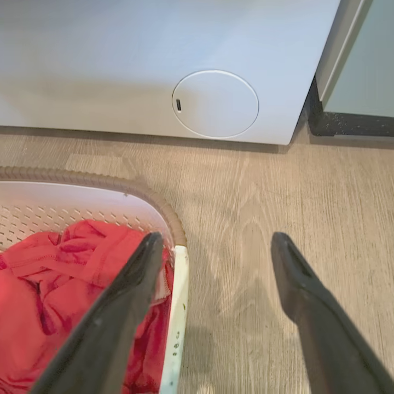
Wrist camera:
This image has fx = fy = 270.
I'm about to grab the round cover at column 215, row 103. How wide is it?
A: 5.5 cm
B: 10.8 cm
B
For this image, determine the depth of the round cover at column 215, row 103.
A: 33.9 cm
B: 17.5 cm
A
